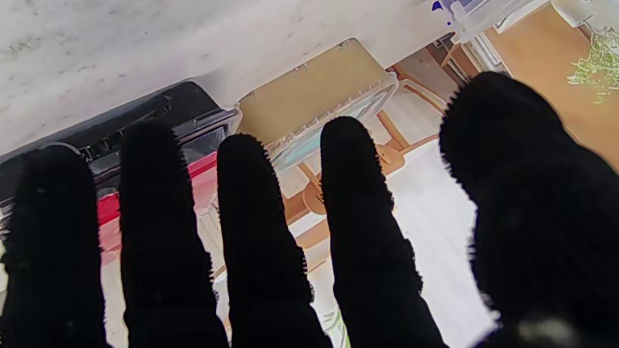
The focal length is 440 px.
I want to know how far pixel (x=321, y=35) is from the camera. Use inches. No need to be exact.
Approximately 14 inches.
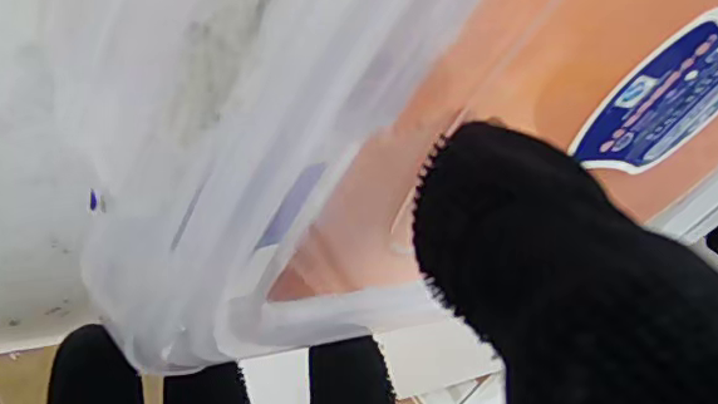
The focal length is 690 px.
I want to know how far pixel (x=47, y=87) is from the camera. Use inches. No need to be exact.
Approximately 6 inches.
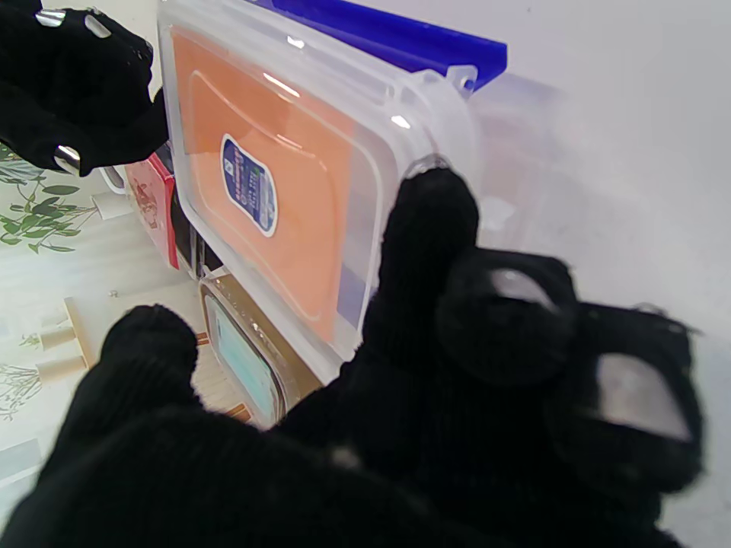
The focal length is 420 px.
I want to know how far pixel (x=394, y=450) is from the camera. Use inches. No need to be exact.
Approximately 3 inches.
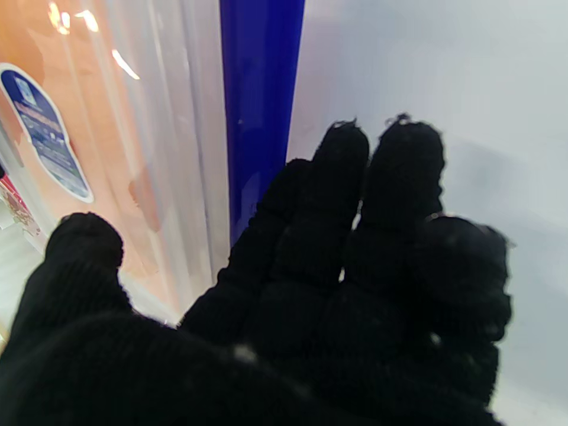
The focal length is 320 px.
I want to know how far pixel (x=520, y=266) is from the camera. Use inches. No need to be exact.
Approximately 5 inches.
